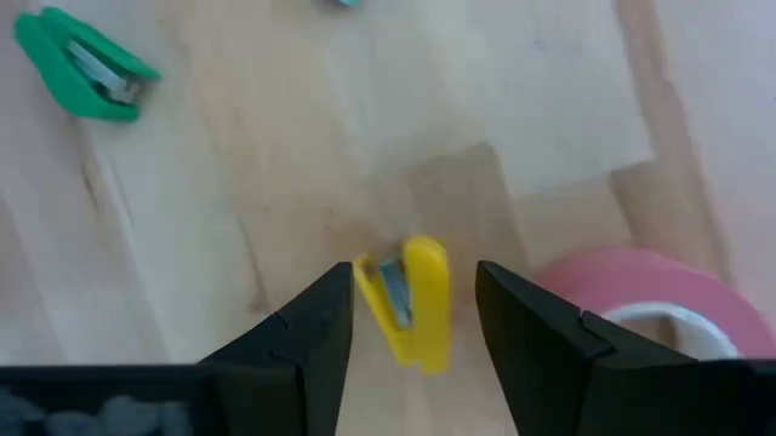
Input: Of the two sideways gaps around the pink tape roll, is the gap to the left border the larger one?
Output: yes
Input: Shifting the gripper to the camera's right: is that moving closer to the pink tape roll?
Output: yes
